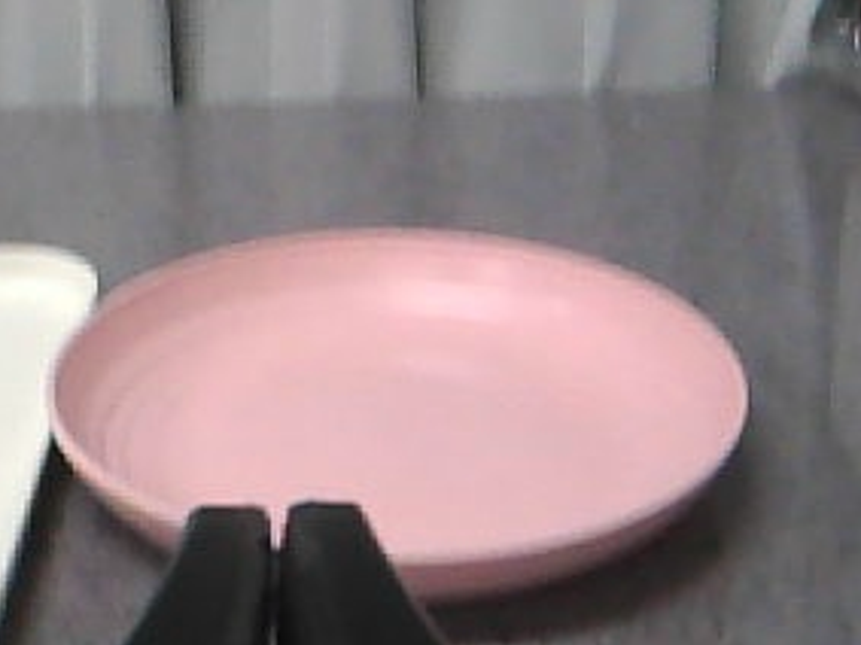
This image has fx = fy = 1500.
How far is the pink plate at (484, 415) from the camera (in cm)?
40.7
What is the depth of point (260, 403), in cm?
45.9
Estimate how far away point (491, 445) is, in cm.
43.1
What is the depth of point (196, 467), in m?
0.42
